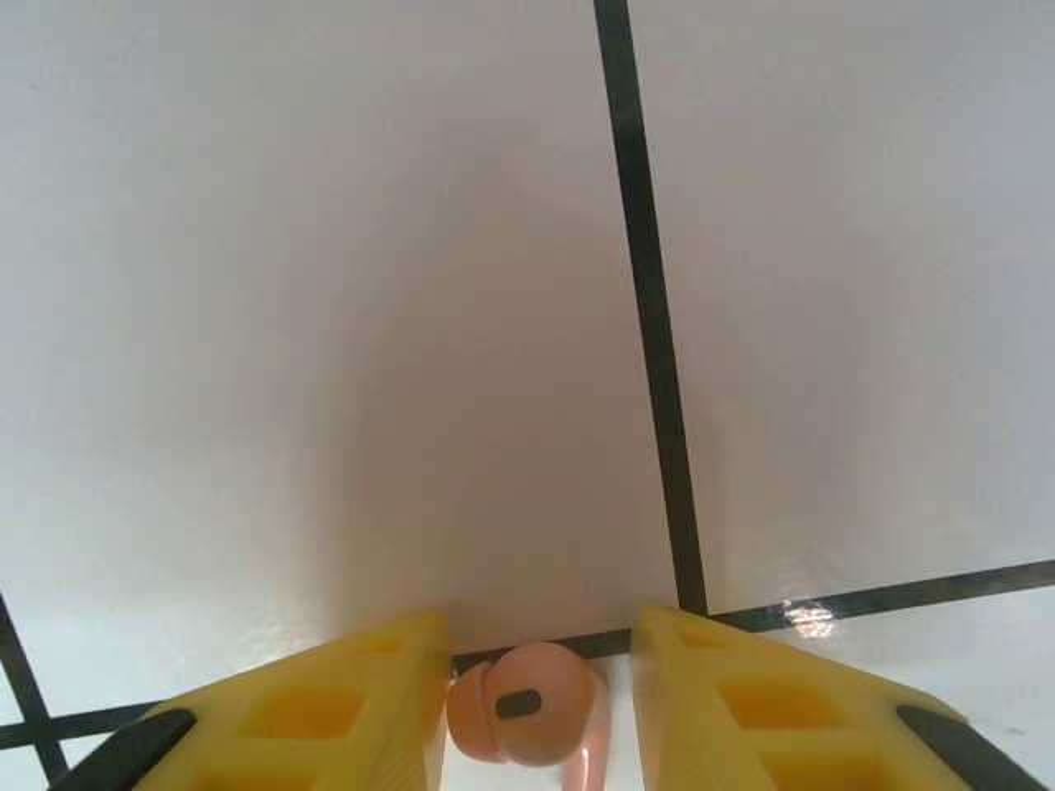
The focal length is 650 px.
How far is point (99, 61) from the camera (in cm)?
7.8
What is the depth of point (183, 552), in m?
0.092
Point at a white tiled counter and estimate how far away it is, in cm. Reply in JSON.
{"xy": [330, 330], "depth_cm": 8.5}
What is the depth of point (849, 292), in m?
0.083
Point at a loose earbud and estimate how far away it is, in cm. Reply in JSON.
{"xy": [520, 706], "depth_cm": 8.4}
